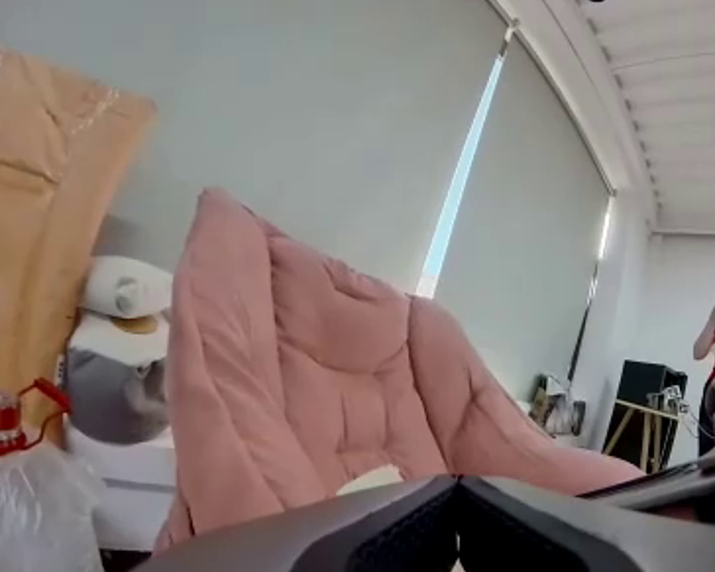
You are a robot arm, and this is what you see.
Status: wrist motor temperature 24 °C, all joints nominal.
Query: How far away from the viewer does point (219, 111) sit? Answer in a sentence.
Result: It's roughly 755 mm from the lens.
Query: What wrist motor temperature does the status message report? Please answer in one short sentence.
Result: The reported wrist motor temperature is 24 °C.
Query: Depth of point (611, 266) from the viewer? Tell me briefly.
Result: Close to 1839 mm.
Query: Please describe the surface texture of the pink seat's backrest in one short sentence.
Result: The backrest is padded and tufted, with visible seams and creases.
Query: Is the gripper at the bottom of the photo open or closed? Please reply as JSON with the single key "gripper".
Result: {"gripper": "closed"}
Query: hey which is further back, the chair at (301, 407) or point (283, 215)
Tell me briefly.
Result: Point (283, 215), by depth.
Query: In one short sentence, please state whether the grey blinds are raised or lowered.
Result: The grey blinds are lowered.
Query: What distance separates point (442, 258) from the camera? Tell me briefly.
Result: Close to 1110 mm.
